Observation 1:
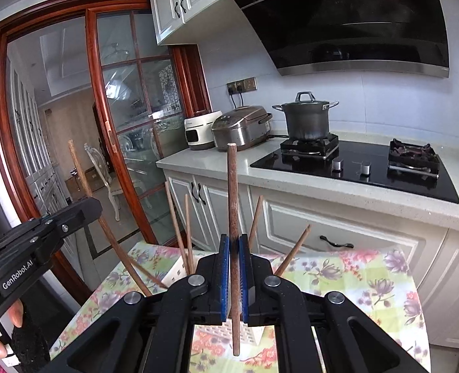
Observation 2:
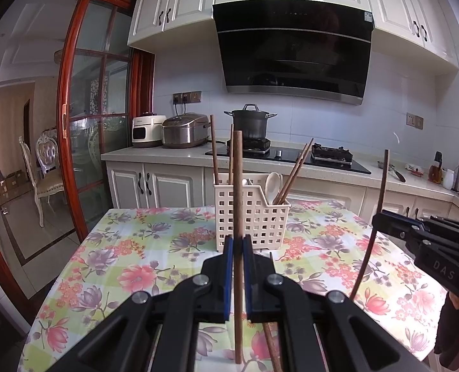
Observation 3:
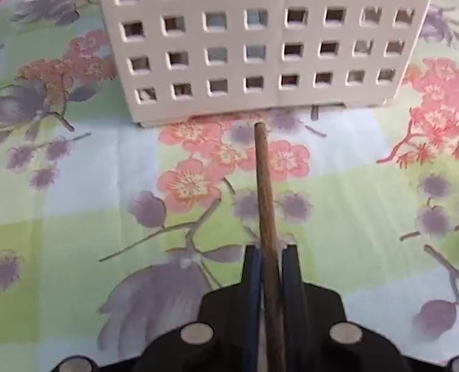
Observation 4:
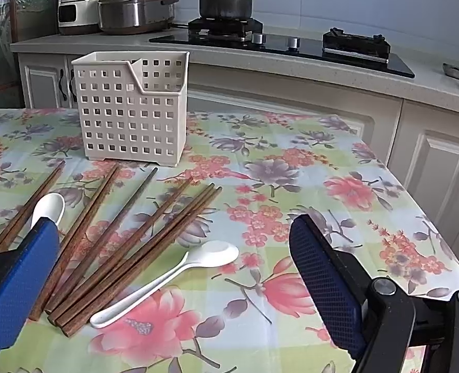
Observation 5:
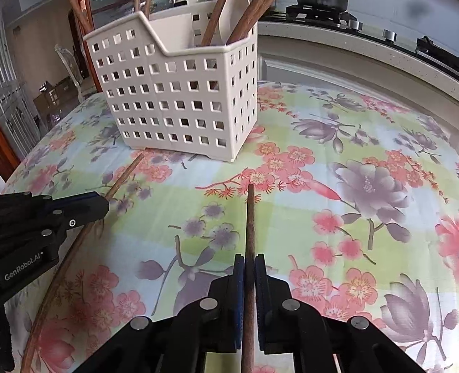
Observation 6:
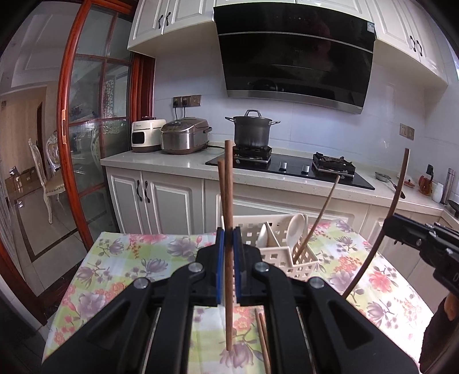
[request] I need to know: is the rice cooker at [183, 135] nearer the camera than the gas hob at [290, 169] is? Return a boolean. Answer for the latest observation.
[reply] false
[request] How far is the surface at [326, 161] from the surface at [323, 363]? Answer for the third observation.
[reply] They're about 4.9 in apart.
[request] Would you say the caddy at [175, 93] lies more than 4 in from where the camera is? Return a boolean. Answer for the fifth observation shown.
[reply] true
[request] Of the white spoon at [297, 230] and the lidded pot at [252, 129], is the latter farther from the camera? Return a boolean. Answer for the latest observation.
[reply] true
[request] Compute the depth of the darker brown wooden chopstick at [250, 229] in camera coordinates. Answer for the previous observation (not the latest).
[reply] Roughly 5.7 in.
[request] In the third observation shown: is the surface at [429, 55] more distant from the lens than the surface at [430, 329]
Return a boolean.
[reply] true
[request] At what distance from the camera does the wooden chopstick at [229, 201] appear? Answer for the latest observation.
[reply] The camera is 4.9 in from the wooden chopstick at [229, 201].
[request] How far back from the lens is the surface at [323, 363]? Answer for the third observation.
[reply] The camera is 2.8 in from the surface at [323, 363].
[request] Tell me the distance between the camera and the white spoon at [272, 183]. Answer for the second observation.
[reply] About 16.9 in.
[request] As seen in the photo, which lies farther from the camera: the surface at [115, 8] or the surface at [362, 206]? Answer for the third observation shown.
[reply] The surface at [362, 206] is the farther one.
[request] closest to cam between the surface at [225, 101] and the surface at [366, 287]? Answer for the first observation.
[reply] It looks like the surface at [366, 287] is nearer.
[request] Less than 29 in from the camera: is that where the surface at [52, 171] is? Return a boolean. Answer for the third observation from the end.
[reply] true
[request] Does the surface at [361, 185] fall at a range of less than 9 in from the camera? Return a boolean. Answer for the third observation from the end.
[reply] false
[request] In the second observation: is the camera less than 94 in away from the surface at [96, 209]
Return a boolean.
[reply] true
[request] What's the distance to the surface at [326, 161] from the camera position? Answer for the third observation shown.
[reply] Maybe 7.2 in.
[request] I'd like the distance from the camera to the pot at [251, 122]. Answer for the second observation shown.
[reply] It's 39.2 in away.
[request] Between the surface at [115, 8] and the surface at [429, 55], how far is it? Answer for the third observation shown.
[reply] Estimated: 8.1 in.
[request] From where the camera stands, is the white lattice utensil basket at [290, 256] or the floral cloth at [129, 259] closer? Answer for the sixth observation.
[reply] the white lattice utensil basket
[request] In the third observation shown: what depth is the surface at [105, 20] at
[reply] Roughly 5.6 in from the viewpoint.
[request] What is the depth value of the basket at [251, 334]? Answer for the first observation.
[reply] 9.9 in or so.
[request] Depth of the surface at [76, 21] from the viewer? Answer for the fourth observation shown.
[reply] Depth: 45.7 in.
